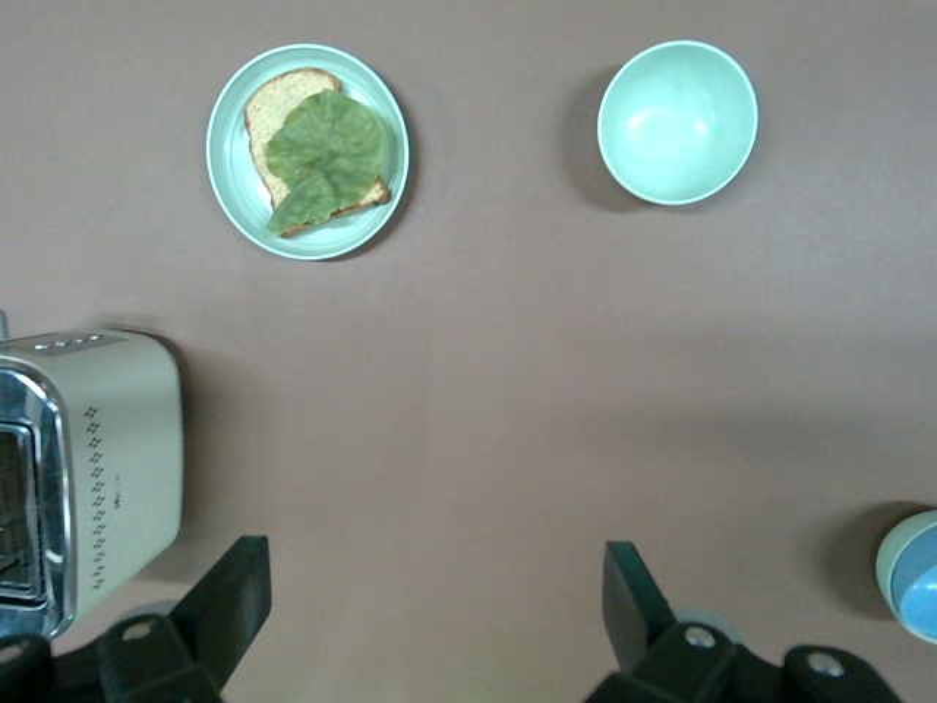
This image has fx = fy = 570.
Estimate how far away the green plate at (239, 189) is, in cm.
53.3
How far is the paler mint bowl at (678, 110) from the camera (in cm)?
47.6
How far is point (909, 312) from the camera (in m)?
0.548
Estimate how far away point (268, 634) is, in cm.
66.0
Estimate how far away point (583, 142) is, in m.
0.546
